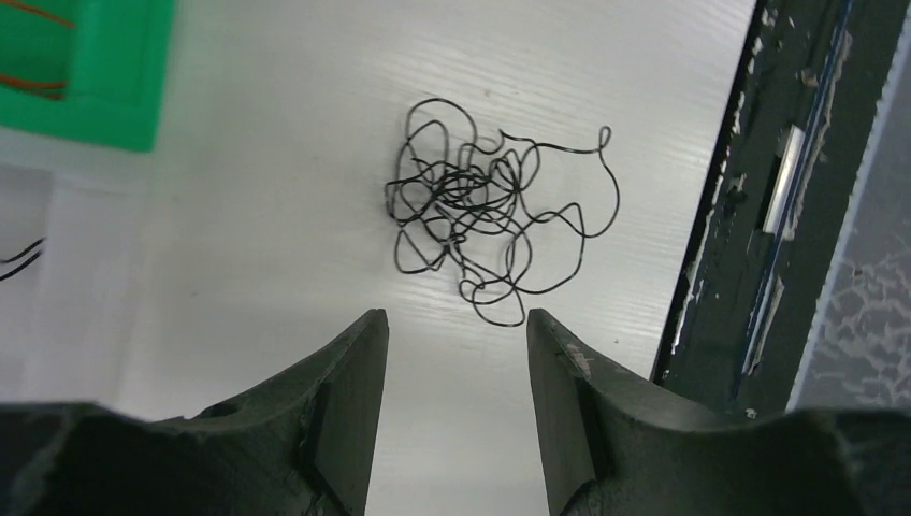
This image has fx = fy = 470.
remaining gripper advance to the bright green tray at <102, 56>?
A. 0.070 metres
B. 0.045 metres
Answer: A
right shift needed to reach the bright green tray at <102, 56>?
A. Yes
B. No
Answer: B
